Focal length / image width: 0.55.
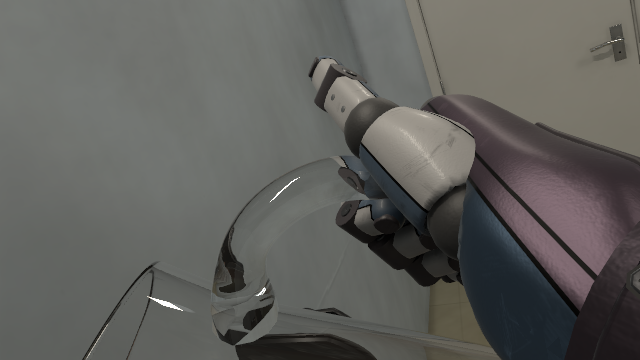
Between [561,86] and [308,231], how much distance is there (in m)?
1.489

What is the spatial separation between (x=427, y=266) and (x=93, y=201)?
0.417m

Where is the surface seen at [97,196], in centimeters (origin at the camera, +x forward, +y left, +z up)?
(42.0, 25.9, -1.9)

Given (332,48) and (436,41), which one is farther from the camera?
(436,41)

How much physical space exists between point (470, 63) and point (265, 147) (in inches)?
53.51

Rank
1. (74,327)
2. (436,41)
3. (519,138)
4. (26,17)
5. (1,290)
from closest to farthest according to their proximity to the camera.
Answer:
(519,138)
(1,290)
(74,327)
(26,17)
(436,41)

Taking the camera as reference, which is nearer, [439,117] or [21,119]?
[439,117]

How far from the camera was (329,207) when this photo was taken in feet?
3.408

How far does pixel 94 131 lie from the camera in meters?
0.437

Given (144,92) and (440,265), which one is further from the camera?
(144,92)

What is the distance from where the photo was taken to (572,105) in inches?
65.84

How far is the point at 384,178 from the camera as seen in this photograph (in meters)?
0.089

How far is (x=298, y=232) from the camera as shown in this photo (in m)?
0.835

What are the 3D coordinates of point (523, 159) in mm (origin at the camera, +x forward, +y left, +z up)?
(65, -37, 4)

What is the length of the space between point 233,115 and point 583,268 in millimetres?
711

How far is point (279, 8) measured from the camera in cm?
107.3

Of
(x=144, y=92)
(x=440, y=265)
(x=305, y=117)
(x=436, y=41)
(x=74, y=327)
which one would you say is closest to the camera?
(x=440, y=265)

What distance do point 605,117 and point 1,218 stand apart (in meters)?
2.097

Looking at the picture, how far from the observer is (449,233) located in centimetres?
7.4

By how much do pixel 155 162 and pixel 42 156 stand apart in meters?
0.144

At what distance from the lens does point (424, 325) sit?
5.700 ft

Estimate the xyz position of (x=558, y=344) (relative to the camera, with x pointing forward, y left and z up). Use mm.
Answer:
(49, -32, -22)

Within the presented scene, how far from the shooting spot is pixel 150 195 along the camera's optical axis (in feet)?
1.599
